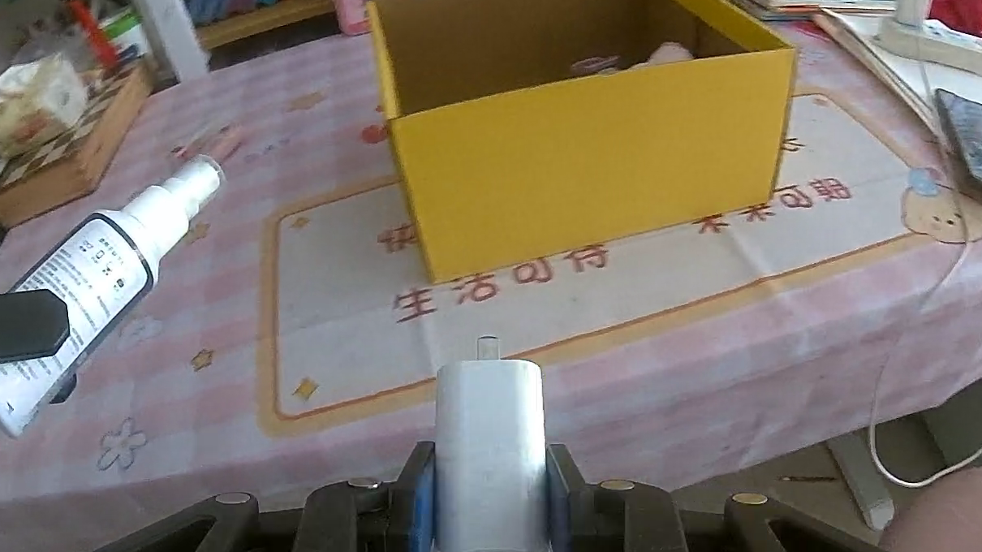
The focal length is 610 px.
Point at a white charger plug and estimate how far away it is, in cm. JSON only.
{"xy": [489, 464], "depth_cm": 12.3}
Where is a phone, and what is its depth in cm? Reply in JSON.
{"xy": [981, 148], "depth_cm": 36.9}
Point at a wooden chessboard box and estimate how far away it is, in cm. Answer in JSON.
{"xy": [76, 154], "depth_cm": 51.0}
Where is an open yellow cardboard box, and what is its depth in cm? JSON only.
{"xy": [588, 154], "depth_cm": 32.4}
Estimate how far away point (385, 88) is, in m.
0.308
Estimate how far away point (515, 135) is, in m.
0.304
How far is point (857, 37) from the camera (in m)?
0.517
